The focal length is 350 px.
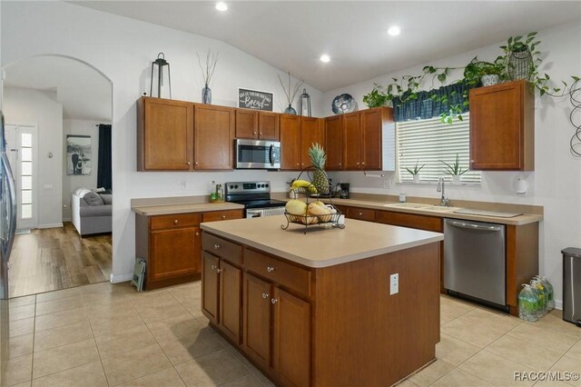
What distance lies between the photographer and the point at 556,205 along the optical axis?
3.34m

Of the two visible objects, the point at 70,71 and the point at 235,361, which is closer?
the point at 235,361

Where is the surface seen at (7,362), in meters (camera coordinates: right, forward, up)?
(-1.95, 2.38, -1.16)

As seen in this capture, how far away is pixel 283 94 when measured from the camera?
18.1 feet

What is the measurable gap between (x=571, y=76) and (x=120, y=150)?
4756 millimetres

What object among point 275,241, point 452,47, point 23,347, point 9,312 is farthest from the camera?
point 452,47

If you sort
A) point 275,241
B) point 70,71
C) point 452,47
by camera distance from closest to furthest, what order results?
point 275,241, point 452,47, point 70,71

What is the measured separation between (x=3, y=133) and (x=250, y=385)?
8.31ft

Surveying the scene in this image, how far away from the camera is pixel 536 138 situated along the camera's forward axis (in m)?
3.45

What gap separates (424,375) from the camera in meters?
2.23

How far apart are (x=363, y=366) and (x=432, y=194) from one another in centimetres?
303

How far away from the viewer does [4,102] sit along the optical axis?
730 centimetres

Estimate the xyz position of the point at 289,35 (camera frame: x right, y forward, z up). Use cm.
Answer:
(-2, 432, 197)

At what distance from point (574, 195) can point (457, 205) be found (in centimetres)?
112

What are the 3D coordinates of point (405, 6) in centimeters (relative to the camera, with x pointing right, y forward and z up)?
(110, 330, 179)

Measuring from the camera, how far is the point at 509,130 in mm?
3350

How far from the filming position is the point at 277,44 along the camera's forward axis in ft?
15.1

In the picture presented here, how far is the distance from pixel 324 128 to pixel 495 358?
3935 mm

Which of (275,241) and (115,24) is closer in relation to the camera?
(275,241)

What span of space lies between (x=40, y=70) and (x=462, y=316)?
729 cm

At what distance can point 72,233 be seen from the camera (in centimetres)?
718

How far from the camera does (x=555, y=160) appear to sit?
3332 millimetres

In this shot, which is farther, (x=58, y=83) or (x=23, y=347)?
(x=58, y=83)
